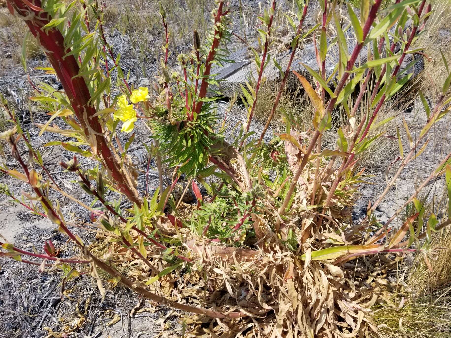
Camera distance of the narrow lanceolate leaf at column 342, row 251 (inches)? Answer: About 19 in.
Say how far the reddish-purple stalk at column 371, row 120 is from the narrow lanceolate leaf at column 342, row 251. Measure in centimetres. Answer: About 18 cm.
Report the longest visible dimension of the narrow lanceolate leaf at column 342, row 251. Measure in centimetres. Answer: About 12 cm.
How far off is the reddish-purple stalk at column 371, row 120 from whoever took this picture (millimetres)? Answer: About 483 mm.
